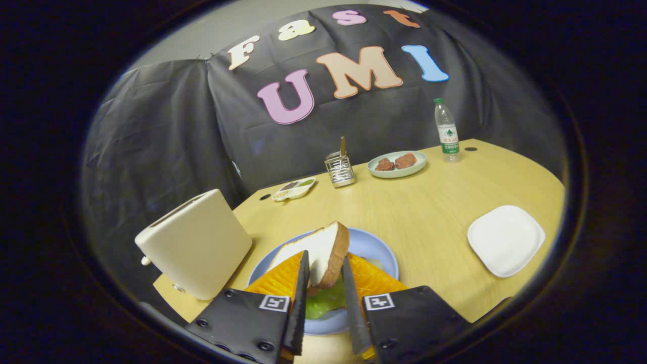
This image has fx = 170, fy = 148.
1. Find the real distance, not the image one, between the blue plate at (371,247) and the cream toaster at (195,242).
272 millimetres
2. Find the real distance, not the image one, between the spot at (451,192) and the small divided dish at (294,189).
502 millimetres
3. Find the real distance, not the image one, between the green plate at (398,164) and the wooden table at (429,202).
247 millimetres
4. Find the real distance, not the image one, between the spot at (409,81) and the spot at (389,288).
919 millimetres
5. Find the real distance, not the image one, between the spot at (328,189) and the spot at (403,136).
503 millimetres
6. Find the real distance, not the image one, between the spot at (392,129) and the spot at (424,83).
365 millimetres
